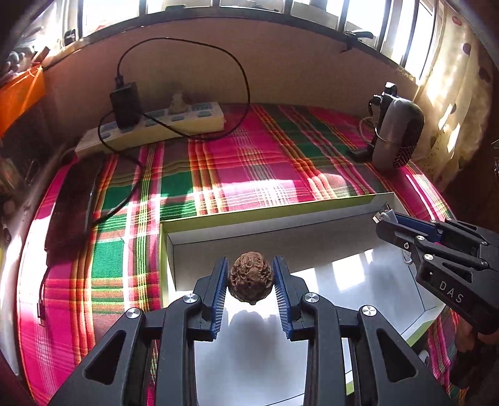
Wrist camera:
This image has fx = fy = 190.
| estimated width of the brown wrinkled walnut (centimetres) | 2.9 |
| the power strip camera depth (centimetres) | 23.5 |
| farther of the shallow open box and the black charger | black charger |
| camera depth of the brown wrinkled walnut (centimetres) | 10.1 |
